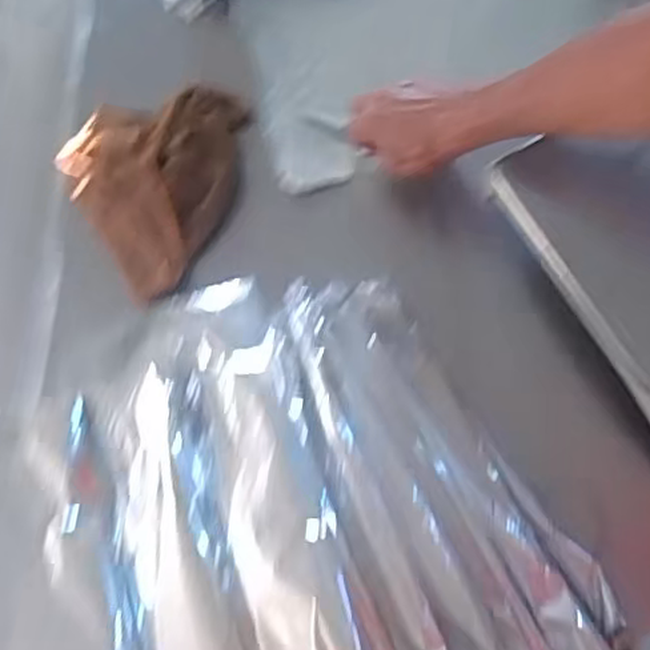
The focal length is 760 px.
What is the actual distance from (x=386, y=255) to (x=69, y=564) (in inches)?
15.71

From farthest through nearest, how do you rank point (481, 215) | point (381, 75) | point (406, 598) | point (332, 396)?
point (381, 75), point (481, 215), point (332, 396), point (406, 598)

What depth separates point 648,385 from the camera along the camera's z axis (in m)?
0.53

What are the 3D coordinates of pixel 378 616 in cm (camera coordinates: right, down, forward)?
(3.6, 18.3, 49.4)

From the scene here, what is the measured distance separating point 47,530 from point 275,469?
0.16 meters

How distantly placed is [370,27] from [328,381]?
0.55 m

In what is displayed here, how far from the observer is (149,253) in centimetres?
77.7

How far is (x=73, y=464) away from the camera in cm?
57.1

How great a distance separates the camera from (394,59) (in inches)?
36.79

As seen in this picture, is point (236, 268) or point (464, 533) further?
point (236, 268)

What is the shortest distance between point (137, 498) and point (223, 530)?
0.07m

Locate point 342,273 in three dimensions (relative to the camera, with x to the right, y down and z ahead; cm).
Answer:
(2.1, -5.3, 78.7)

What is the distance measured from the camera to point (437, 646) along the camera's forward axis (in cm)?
47.7

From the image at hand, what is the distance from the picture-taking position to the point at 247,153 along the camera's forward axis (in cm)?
79.7

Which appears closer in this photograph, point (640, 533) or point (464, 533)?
point (464, 533)

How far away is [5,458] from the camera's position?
1.887 feet

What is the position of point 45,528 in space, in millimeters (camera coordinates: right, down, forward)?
(-184, 136, 563)

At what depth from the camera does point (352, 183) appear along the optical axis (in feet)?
2.48

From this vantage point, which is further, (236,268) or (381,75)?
(381,75)

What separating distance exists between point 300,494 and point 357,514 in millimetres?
40

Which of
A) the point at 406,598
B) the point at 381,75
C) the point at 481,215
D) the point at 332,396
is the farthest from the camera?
the point at 381,75

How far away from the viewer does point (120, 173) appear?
77.4cm

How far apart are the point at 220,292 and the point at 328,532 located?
0.20 metres
